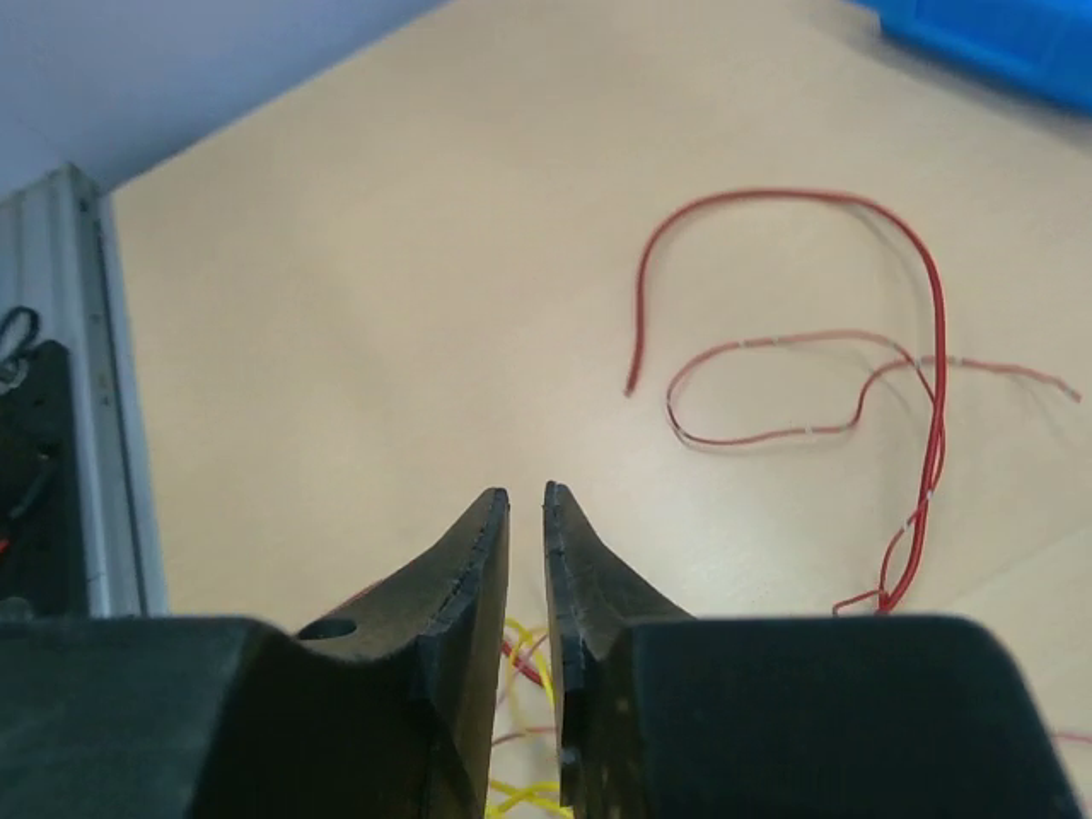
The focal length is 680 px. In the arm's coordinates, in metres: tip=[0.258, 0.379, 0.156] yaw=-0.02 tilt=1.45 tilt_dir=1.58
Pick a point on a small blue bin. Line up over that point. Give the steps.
Small blue bin: at (1033, 43)
Going straight down, the gripper lands at: (617, 642)
Error right in the image ≈ 0.204 m
Error up in the image ≈ 0.226 m
Image right, in the arm's axes = (cos(yaw), sin(yaw)) = (cos(-0.02), sin(-0.02)) = (1.000, -0.020)
Image up, in the arm's axes = (-sin(yaw), cos(yaw)) = (0.020, 1.000)
Move = error right × image right + error up × image up = 0.204 × (1.000, -0.020) + 0.226 × (0.020, 1.000) = (0.209, 0.222) m
New position = tip + move = (0.258, 0.379) + (0.209, 0.222) = (0.467, 0.601) m
Distance to move = √(0.209² + 0.222²) = 0.305 m
Already lined up (within 0.02 m)? 0.305 ≥ 0.02, so no
